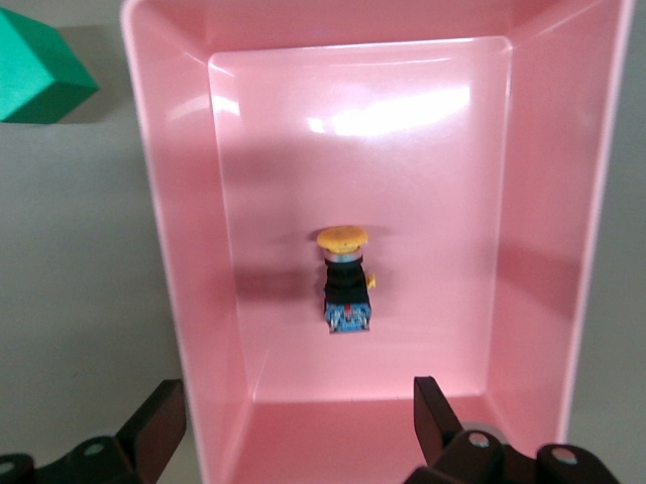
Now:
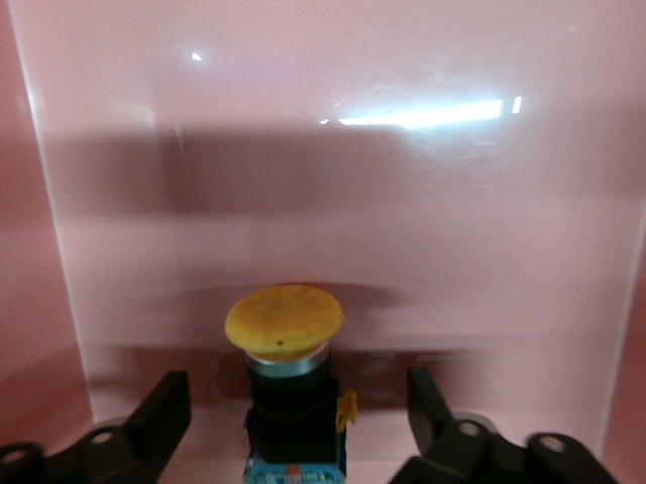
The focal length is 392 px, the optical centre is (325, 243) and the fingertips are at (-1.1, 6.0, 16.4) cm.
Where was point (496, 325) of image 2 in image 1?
[436, 242]
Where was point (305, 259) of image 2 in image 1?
[349, 213]
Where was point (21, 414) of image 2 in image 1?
[215, 292]
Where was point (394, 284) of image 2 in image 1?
[389, 224]
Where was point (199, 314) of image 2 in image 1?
[295, 244]
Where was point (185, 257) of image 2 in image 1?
[290, 213]
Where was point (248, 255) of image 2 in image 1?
[322, 212]
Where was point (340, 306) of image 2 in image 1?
[366, 234]
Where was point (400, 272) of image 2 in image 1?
[392, 217]
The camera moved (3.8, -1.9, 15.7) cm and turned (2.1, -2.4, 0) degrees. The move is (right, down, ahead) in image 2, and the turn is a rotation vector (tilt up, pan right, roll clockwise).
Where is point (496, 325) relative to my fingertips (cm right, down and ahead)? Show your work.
In image 1: (436, 242)
Lens distortion: small
With the camera's turn undone = (436, 242) rotated by (-2.1, 2.4, 0) degrees = (454, 256)
Disparity in y = 256 − 325 = -69 px
Pixels from centre = 256 − 243 = 13 px
Depth = (focal length × move down − pixels from centre × move ahead) ÷ disparity = (392 × (-1.9) − 13 × 15.7) ÷ (-69) = (-744.8 − 204.1) ÷ (-69) = -948.9 ÷ (-69) = 13.8 cm
Right of the camera = (x − centre x) × depth ÷ focal length = (496 − 325) × 13.8 ÷ 392 = 6.0 cm
Down from the camera = (y − centre y) × depth ÷ focal length = (325 − 243) × 13.8 ÷ 392 = 2.9 cm
From the fingertips = (right, down, depth) − fingertips = (6.0, 2.9, 13.8) − (-1.1, 6.0, 16.4) = (7.1, -3.1, -2.6) cm
Would the fingertips close on that exact spot? no
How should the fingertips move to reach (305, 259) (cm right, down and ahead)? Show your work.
In image 1: (349, 213)
Lens distortion: small
With the camera's turn undone = (349, 213) rotated by (-2.1, 2.4, 0) degrees = (365, 227)
Disparity in x = 365 − 305 = 60 px
Pixels from centre = 365 − 325 = 40 px
Depth = (focal length × move right − pixels from centre × move ahead) ÷ disparity = (392 × 3.8 − 40 × 15.7) ÷ 60 = (1489.6 − 628) ÷ 60 = 861.6 ÷ 60 = 14.4 cm
Right of the camera = (x − centre x) × depth ÷ focal length = (305 − 325) × 14.4 ÷ 392 = -0.7 cm
Down from the camera = (y − centre y) × depth ÷ focal length = (259 − 243) × 14.4 ÷ 392 = 0.6 cm
From the fingertips = (right, down, depth) − fingertips = (-0.7, 0.6, 14.4) − (-1.1, 6.0, 16.4) = (0.4, -5.4, -2.0) cm
Would the fingertips close on that exact spot? no
